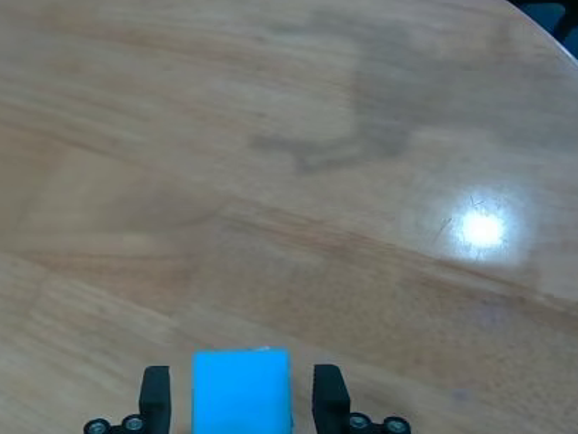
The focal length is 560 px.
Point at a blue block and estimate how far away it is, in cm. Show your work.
Position in the image: (240, 386)
Endpoints: (193, 400), (289, 400)
Apparent size = 289 - 193 = 96 px
True size ~ 2.9 cm
Depth = focal length * true size / apparent size = 560 * 2.9 / 96 = 16.9 cm
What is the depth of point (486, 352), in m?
0.25
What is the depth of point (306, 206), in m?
0.30
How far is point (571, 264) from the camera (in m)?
0.26
